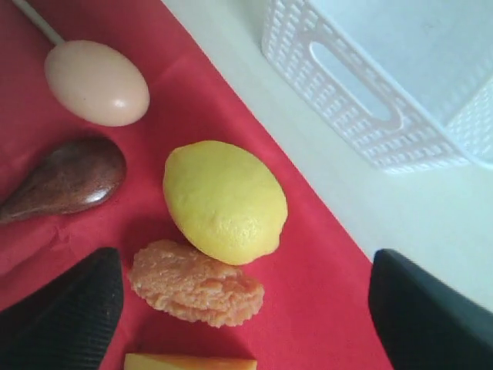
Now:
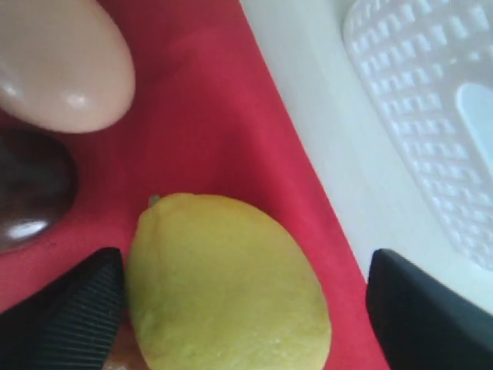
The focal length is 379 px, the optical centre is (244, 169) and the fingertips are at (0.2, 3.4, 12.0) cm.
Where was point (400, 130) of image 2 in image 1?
[309, 96]
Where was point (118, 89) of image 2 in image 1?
[140, 96]
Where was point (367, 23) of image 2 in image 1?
[266, 37]
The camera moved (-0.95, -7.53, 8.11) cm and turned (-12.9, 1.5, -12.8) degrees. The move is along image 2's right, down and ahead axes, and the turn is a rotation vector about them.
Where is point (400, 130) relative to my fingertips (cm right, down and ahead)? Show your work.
In image 1: (309, 96)
Lens distortion: small
With the camera's turn undone = (309, 96) rotated by (12.9, -1.5, 12.8) degrees = (328, 20)
Shift in y = 20 - 130 = -110 px
Pixels from centre = 20 - 169 = -149 px
Depth = (focal length * move down - pixels from centre * move ahead) / shift = (379 * (-7.53) - (-149) * 8.11) / (-110) = (-2853.87 - (-1208.39)) / (-110) = -1645.48 / (-110) = 15.0 cm
Right of the camera = (x - centre x) * depth / focal length = (400 - 244) * 15.0 / 379 = 6.2 cm
Down from the camera = (y - centre y) * depth / focal length = (130 - 169) * 15.0 / 379 = -1.5 cm
From the fingertips = (right, down, depth) - fingertips = (6.2, -1.5, 15.0) - (0.2, 3.4, 12.0) = (6.0, -4.9, 3.0) cm
Between the fingers? no
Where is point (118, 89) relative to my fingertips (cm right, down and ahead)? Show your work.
In image 1: (140, 96)
Lens distortion: small
With the camera's turn undone = (140, 96) rotated by (12.9, -1.5, 12.8) degrees = (151, -24)
Shift in y = -24 - 89 = -113 px
Pixels from centre = -24 - 169 = -193 px
Depth = (focal length * move down - pixels from centre * move ahead) / shift = (379 * (-7.53) - (-193) * 8.11) / (-113) = (-2853.87 - (-1565.23)) / (-113) = -1288.64 / (-113) = 11.4 cm
Right of the camera = (x - centre x) * depth / focal length = (118 - 244) * 11.4 / 379 = -3.8 cm
Down from the camera = (y - centre y) * depth / focal length = (89 - 169) * 11.4 / 379 = -2.4 cm
From the fingertips = (right, down, depth) - fingertips = (-3.8, -2.4, 11.4) - (0.2, 3.4, 12.0) = (-4.0, -5.8, -0.6) cm
Between the fingers? no
